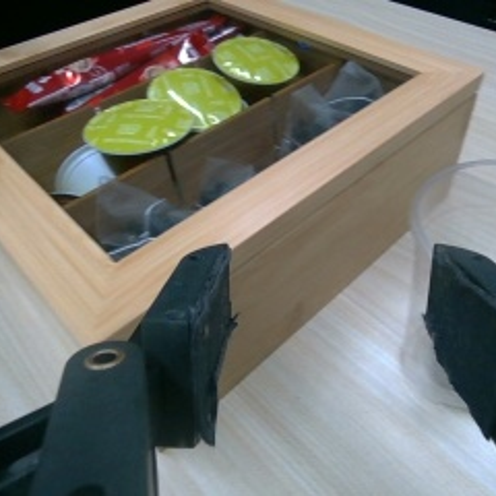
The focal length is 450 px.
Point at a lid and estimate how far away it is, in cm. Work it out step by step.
Position in the image: (137, 127)
Opposite edges: (85, 127), (191, 127)
Apparent size = 191 − 85 = 106 px
Real size ≈ 5.2 cm
Distance = focal length × real size ÷ apparent size = 450 × 5.2 ÷ 106 = 22.1 cm
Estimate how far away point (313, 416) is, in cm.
20.1
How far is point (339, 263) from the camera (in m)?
0.228
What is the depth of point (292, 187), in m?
0.176
